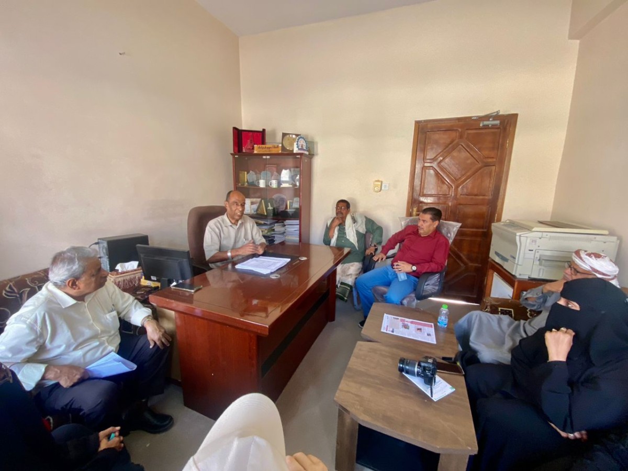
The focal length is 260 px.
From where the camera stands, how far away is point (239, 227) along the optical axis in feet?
7.72

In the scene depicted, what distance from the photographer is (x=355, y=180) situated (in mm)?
3340

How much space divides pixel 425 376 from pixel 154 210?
2665 millimetres

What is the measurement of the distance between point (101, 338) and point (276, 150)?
2530mm

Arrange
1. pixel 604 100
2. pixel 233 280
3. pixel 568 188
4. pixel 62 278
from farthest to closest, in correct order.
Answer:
pixel 568 188 → pixel 604 100 → pixel 233 280 → pixel 62 278

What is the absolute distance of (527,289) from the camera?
2.06m

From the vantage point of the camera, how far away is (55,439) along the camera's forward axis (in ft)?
2.95

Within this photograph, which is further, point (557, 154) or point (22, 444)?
point (557, 154)

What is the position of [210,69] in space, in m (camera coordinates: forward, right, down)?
(3.10, -1.25, -2.01)

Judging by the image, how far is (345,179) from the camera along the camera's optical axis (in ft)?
11.1

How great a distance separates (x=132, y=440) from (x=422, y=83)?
389cm

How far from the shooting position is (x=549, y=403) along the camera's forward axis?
0.96m

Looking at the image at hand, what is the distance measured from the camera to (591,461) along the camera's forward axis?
807mm

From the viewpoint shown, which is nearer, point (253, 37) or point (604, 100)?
point (604, 100)

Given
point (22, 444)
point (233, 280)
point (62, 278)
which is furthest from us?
point (233, 280)

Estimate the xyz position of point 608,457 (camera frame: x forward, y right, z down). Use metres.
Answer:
(0.80, 0.92, 0.69)

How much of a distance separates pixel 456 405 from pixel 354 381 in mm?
413

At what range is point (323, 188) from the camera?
3.50m

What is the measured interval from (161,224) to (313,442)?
236 centimetres

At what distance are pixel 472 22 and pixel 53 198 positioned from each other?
4084 millimetres

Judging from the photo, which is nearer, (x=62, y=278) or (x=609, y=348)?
(x=609, y=348)

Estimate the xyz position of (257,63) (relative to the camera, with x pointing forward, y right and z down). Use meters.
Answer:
(3.51, -0.77, -2.35)

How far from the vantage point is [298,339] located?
1.87 m
